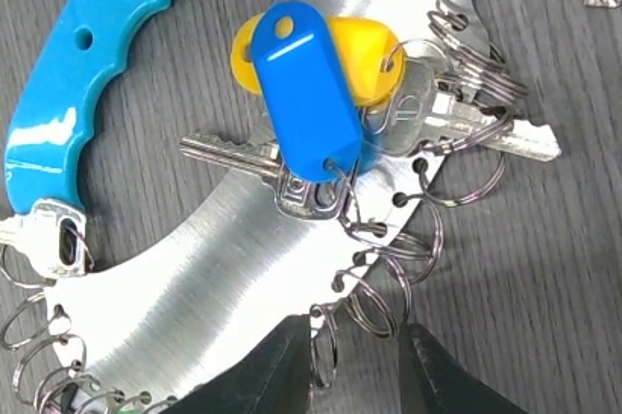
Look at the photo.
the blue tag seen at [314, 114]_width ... 2.2 centimetres
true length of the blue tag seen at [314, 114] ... 4.8 centimetres
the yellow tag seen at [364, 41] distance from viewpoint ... 14.5 centimetres
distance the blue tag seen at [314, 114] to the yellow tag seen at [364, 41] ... 2.2 centimetres
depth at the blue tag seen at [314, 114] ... 14.6 centimetres
